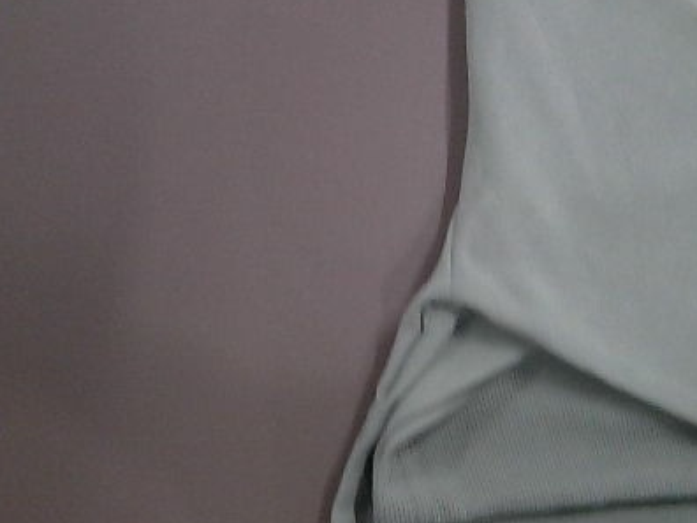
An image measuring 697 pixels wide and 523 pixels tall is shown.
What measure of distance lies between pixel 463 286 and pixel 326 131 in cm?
8.6

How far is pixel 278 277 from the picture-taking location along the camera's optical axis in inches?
13.20

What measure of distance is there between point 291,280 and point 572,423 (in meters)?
0.132

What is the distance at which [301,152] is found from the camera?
34.6cm

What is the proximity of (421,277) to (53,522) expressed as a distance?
0.568 feet

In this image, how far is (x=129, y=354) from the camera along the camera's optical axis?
1.066 feet

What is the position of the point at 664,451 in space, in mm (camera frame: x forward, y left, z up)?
(335, -133, -80)

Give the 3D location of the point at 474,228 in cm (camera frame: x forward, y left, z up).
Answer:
(34.6, -5.3, 1.4)

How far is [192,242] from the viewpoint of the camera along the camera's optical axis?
0.335 meters

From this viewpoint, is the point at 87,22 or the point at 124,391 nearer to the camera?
the point at 124,391

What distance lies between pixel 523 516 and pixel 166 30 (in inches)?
9.82

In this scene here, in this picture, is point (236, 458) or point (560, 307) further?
point (560, 307)

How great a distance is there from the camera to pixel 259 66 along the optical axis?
351mm

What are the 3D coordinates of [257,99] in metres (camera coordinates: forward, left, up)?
(0.349, 0.038, 0.067)

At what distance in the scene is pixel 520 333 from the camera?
1.117 ft

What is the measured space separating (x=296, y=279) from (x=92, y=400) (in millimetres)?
93

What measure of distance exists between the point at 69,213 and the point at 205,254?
5.6 centimetres

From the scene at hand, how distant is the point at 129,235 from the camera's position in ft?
1.096

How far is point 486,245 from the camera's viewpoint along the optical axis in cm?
34.5

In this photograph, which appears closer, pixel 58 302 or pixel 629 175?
pixel 58 302

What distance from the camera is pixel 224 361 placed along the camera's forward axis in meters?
0.328
